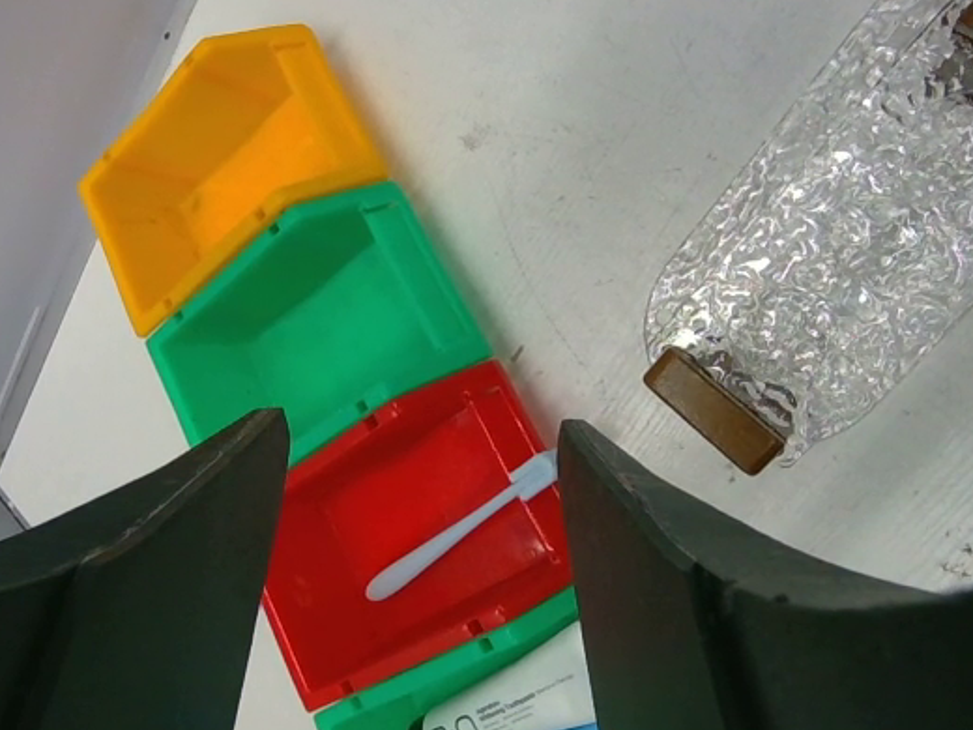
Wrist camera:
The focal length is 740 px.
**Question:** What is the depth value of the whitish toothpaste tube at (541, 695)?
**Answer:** 37.2 cm

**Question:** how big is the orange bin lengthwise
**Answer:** 18.2 cm

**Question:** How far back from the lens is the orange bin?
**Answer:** 50.5 cm

